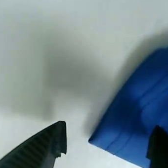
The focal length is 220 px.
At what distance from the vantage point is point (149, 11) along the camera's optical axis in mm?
109

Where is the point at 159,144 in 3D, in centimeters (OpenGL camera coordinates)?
(3.7, -3.0, -10.9)

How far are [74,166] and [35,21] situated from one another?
0.086 metres

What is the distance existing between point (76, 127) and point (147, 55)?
5.5 centimetres

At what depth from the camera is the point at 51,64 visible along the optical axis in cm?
11.3

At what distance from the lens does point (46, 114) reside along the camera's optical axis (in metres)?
0.122

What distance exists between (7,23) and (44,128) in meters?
0.058

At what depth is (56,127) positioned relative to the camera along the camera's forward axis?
0.398ft

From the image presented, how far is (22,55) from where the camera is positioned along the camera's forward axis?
11.0 cm

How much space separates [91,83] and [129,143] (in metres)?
0.043

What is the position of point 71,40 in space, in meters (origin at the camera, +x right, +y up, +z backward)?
(-0.006, 0.021, -0.110)

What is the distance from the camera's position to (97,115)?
0.125 metres

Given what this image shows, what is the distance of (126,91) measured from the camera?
123 millimetres

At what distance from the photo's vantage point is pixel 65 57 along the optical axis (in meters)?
0.112

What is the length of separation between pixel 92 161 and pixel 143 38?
7.7 centimetres

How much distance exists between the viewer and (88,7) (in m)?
0.106

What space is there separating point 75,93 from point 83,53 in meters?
0.022

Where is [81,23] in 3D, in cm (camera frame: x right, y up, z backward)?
(-0.1, 2.9, -10.8)
